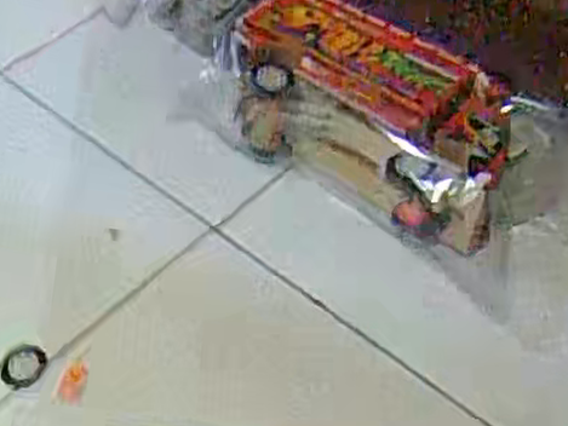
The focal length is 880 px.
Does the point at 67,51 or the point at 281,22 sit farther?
the point at 67,51

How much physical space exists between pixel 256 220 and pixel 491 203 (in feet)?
0.793

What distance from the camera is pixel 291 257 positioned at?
0.929 meters

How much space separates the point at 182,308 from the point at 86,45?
0.402 meters

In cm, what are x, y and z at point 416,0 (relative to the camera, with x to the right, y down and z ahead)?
(14.6, -23.5, 97.1)

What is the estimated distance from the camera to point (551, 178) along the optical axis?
89.1 cm

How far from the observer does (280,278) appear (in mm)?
917

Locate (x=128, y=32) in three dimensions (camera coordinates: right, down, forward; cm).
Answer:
(-19.9, -23.3, 110.7)

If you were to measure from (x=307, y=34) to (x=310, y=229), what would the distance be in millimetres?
215

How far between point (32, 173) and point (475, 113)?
0.473m

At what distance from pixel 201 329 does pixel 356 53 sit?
324 mm

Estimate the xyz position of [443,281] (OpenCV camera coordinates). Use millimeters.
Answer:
(161, 69, 909)

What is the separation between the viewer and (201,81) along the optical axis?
3.378 ft

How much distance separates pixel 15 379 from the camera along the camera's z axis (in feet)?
2.700

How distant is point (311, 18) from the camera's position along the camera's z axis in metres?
0.962

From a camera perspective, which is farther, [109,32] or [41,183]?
[109,32]

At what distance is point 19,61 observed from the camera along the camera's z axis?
1.114 meters

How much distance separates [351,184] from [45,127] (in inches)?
13.97

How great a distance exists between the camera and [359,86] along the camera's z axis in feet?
2.972

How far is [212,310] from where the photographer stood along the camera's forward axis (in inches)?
35.27
